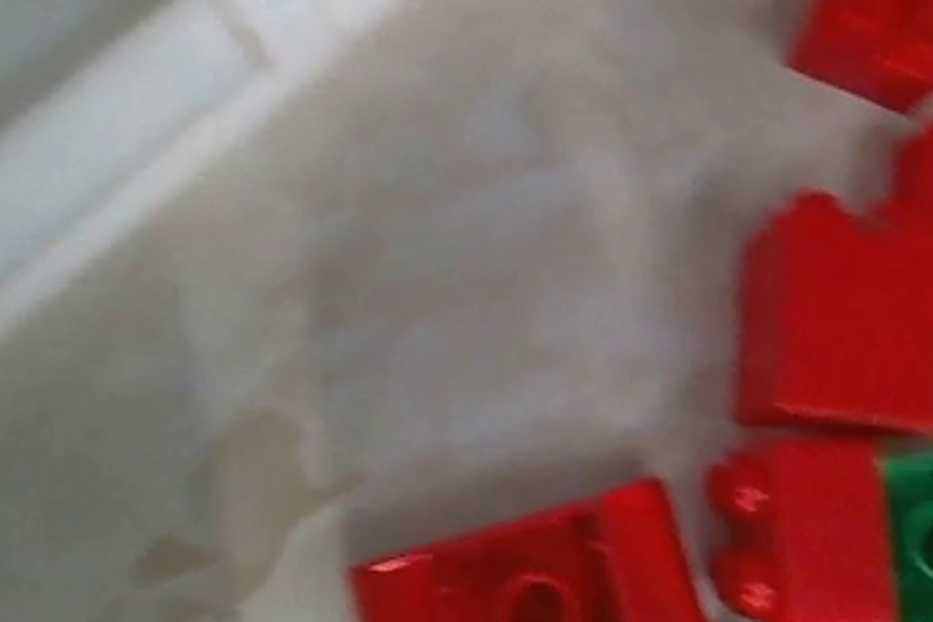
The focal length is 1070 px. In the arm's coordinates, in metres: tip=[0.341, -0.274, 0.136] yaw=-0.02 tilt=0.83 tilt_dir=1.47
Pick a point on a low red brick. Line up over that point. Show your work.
Low red brick: at (534, 609)
Going straight down, the gripper lands at: (457, 562)
Gap right in the picture: about 0.014 m
Gap up in the picture: about -0.008 m
Picture right, in the arm's axes = (cos(yaw), sin(yaw)) = (cos(-0.02), sin(-0.02)) = (1.000, -0.020)
Picture up, in the arm's axes = (-sin(yaw), cos(yaw)) = (0.020, 1.000)
Move = gap right * picture right + gap up * picture up = 0.014 * (1.000, -0.020) + (-0.008) * (0.020, 1.000) = (0.014, -0.008) m
Target = tip + move = (0.341, -0.274) + (0.014, -0.008) = (0.355, -0.282) m
Distance to move = sqrt(0.014^2 + (-0.008)^2) = 0.016 m
Lined up before the move (within 0.02 m)? 0.016 < 0.02, so yes
